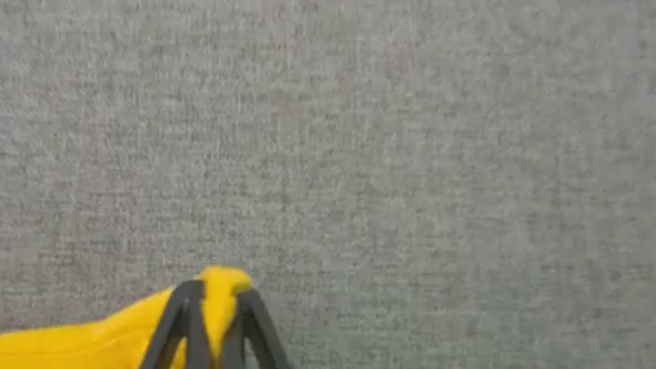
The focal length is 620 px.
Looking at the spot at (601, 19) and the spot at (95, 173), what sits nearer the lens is the spot at (95, 173).
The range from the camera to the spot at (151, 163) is 13.2 centimeters.
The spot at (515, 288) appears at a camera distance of 13.9 centimeters.
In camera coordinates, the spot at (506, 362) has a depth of 13.4 centimeters.
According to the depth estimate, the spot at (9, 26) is 13.7 centimeters from the camera.
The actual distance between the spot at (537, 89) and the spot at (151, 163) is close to 9.1 centimeters.
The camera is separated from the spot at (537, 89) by 15.5 centimeters.
